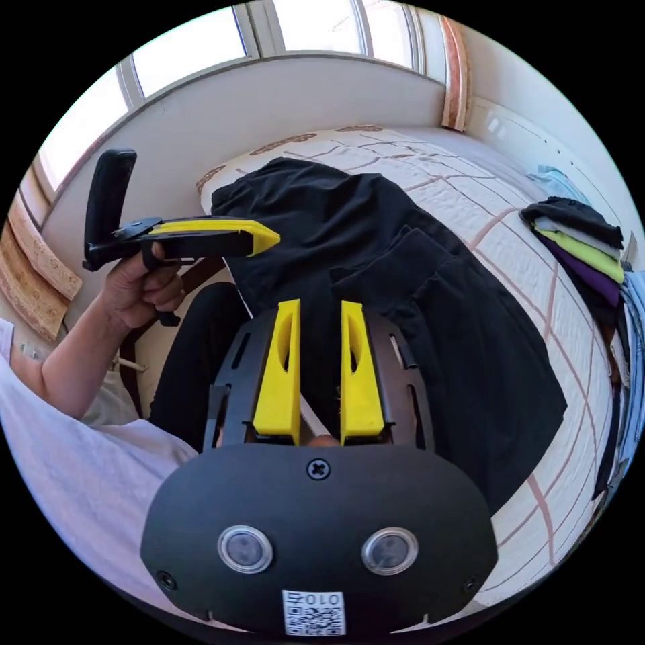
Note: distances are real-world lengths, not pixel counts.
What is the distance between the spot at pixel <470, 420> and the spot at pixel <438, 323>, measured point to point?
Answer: About 115mm
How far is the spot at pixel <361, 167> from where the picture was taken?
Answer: About 404mm
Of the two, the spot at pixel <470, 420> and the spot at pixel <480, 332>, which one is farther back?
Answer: The spot at pixel <480, 332>
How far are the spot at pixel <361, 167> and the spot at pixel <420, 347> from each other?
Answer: About 518mm
